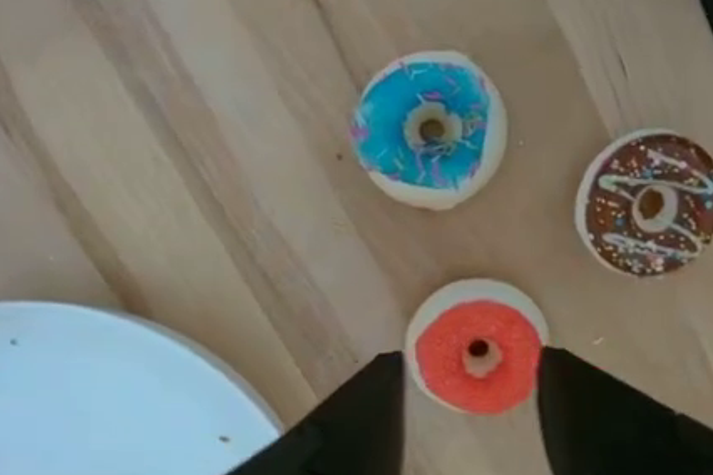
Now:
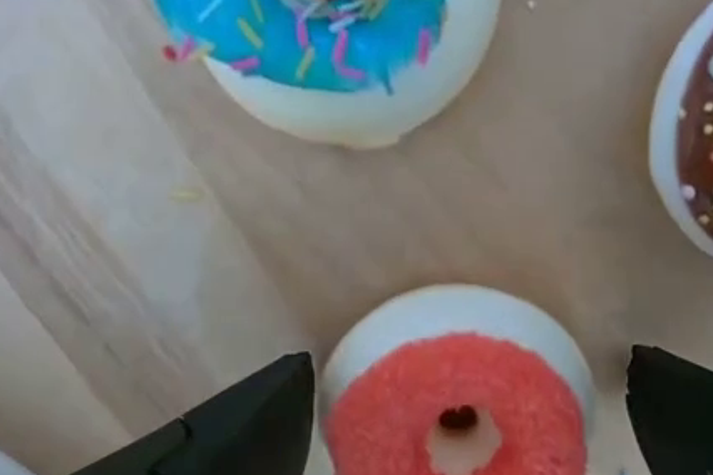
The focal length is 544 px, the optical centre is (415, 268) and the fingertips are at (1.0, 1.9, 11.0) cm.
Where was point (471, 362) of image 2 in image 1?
[487, 315]
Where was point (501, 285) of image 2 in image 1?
[502, 277]
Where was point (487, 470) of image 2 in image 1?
[493, 372]
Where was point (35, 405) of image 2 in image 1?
[243, 338]
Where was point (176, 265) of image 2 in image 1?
[330, 263]
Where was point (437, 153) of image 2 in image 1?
[472, 213]
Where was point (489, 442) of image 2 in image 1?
[495, 357]
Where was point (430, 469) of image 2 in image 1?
[465, 370]
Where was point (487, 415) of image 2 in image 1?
[494, 344]
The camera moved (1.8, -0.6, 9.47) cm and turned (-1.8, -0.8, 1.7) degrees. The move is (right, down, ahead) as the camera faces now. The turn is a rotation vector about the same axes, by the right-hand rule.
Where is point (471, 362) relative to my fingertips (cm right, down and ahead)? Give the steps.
Same point in image 1: (487, 315)
Lens distortion: small
Without the rotation = (487, 315) rotated by (1.8, 0.8, -1.7) degrees = (496, 296)
Disparity in y = 296 - 362 = -66 px
Pixels from centre = 296 - 268 = 28 px
Depth = (focal length × move down - pixels from centre × move ahead) / disparity = (544 × (-0.6) - 28 × 9.47) / (-66) = (-326.4 - 265.16) / (-66) = -591.56 / (-66) = 9.0 cm
Right of the camera = (x - centre x) × depth / focal length = (471 - 415) × 9.0 / 544 = 0.9 cm
Down from the camera = (y - centre y) × depth / focal length = (362 - 268) × 9.0 / 544 = 1.6 cm
From the fingertips = (right, down, depth) - fingertips = (0.9, 1.6, 9.0) - (1.0, 1.9, 11.0) = (-0.1, -0.3, -2.0) cm
Would the fingertips close on that exact spot? maybe
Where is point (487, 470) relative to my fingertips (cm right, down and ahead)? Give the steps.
Same point in image 1: (493, 372)
Lens distortion: small
Without the rotation = (493, 372) rotated by (1.8, 0.8, -1.7) degrees = (503, 352)
Disparity in y = 352 - 470 = -118 px
Pixels from centre = 352 - 268 = 84 px
Depth = (focal length × move down - pixels from centre × move ahead) / disparity = (544 × (-0.6) - 84 × 9.47) / (-118) = (-326.4 - 795.48) / (-118) = -1121.88 / (-118) = 9.5 cm
Right of the camera = (x - centre x) × depth / focal length = (487 - 415) × 9.5 / 544 = 1.3 cm
Down from the camera = (y - centre y) × depth / focal length = (470 - 268) × 9.5 / 544 = 3.5 cm
From the fingertips = (right, down, depth) - fingertips = (1.3, 3.5, 9.5) - (1.0, 1.9, 11.0) = (0.3, 1.6, -1.5) cm
Would the fingertips close on that exact spot? maybe
